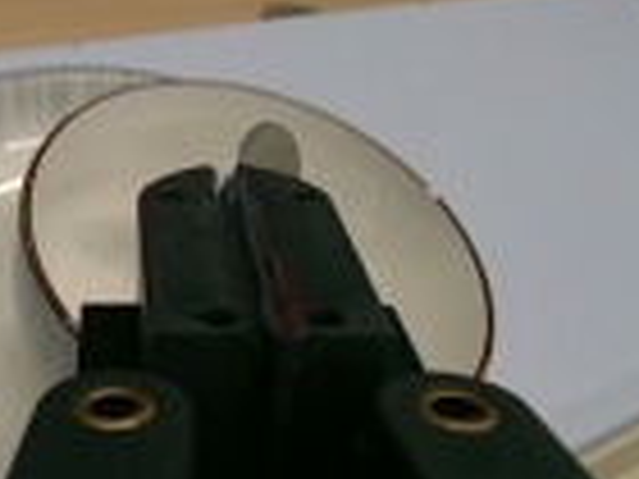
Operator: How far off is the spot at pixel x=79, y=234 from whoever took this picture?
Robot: It's 23.0 centimetres away.
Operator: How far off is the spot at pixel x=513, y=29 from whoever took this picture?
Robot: It's 52.8 centimetres away.
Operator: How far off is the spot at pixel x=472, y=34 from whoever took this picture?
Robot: It's 50.8 centimetres away.
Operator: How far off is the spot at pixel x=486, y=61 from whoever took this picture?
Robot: It's 49.2 centimetres away.
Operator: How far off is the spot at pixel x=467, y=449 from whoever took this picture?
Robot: It's 7.0 centimetres away.
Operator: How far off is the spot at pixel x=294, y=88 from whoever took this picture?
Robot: It's 41.4 centimetres away.
